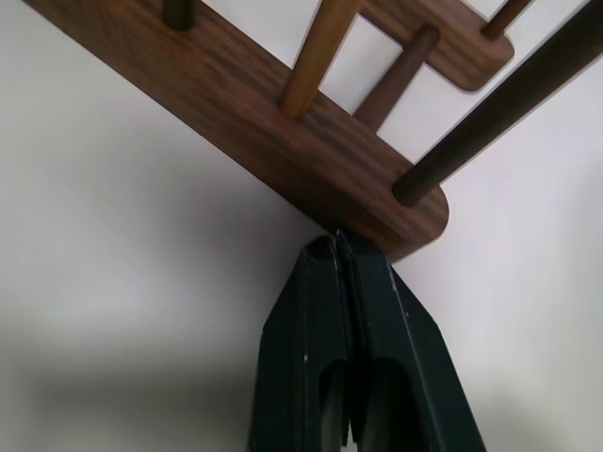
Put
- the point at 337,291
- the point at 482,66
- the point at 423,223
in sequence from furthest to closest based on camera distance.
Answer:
the point at 482,66
the point at 423,223
the point at 337,291

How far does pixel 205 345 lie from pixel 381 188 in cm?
5.7

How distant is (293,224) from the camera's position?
0.343ft

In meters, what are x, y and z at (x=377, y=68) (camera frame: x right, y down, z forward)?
(0.033, -0.064, 0.152)

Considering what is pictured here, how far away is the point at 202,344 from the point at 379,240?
5.1 cm

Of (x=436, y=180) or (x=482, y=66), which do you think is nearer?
(x=436, y=180)

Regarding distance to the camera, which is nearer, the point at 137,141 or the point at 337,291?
the point at 337,291

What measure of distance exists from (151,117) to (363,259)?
0.07 m

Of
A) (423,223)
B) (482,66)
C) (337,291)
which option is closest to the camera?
(337,291)

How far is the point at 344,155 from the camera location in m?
0.09

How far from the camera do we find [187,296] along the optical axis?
89 millimetres

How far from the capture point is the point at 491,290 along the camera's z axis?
4.39 inches

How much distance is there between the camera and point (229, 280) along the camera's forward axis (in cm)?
9.3

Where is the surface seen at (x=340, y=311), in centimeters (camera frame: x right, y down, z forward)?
(0.8, 1.5, 6.4)

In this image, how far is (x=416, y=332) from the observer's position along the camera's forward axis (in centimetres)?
6.2

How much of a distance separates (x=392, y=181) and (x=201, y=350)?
0.06 meters

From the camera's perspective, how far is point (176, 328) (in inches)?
3.40

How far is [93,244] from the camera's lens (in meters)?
0.09

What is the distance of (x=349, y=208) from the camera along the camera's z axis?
0.09 meters

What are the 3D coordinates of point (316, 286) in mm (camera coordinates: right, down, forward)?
(4, 11, 68)

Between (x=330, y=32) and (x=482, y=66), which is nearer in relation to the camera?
(x=330, y=32)

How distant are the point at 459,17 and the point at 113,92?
0.14 meters

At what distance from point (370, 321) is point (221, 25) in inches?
3.25
